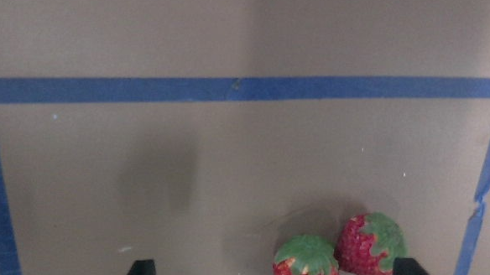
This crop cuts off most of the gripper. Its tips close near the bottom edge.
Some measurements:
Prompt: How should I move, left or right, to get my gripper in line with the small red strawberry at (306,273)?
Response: Right

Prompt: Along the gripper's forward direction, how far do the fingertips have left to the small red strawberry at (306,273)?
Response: 15 mm

